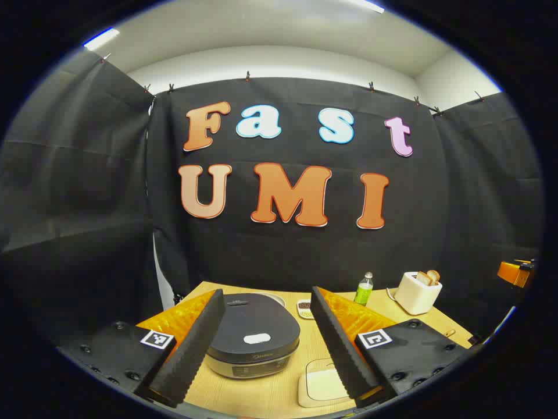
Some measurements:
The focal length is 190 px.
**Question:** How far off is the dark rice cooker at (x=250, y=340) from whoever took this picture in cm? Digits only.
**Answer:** 25.3

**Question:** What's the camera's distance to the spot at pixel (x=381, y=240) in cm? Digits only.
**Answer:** 85.9

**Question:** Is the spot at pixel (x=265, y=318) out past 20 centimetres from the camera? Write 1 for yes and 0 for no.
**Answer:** 1

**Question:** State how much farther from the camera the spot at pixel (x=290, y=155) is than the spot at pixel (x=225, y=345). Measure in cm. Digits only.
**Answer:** 64.2

